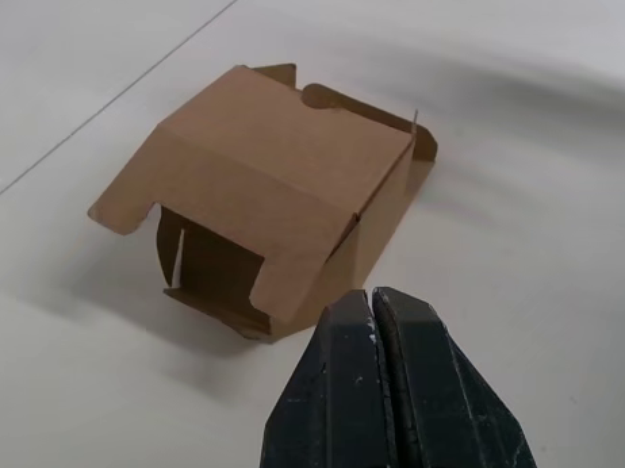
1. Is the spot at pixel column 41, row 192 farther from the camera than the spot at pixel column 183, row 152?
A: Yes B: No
A
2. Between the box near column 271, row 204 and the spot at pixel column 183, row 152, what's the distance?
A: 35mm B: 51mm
B
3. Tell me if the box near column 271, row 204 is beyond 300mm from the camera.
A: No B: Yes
A
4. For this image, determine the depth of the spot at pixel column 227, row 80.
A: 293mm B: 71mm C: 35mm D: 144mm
A
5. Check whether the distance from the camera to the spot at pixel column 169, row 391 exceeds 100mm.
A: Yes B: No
A
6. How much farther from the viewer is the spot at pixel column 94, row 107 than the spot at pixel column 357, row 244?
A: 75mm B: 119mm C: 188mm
B
